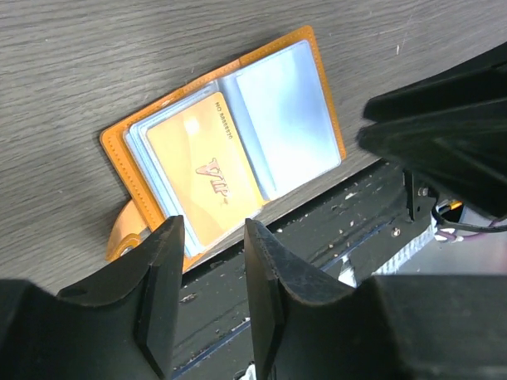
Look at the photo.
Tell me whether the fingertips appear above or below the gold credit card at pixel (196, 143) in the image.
below
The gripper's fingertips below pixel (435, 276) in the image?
no
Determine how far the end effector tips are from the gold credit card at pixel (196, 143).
0.080 metres
